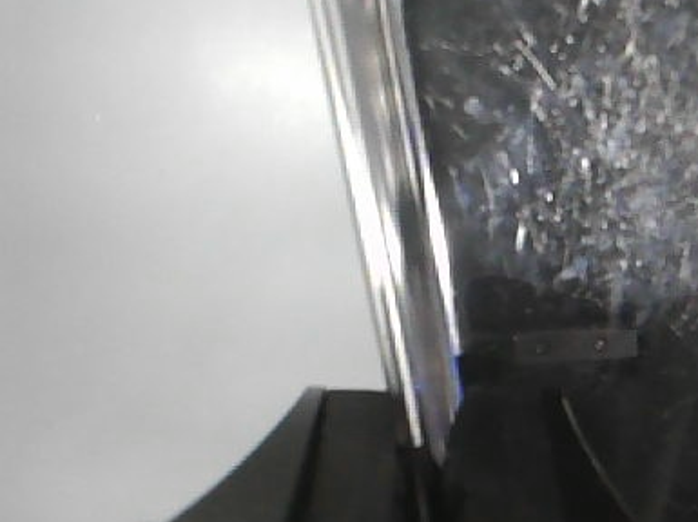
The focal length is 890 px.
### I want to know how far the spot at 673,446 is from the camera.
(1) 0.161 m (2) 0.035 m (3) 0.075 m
1

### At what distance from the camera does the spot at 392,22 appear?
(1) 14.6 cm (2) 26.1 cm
1

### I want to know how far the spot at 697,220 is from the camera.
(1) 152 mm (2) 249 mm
1

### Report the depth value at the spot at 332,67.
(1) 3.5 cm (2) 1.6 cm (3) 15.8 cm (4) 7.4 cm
3

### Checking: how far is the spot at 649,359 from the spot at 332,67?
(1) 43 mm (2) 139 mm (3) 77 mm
3

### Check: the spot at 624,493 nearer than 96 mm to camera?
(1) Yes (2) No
2

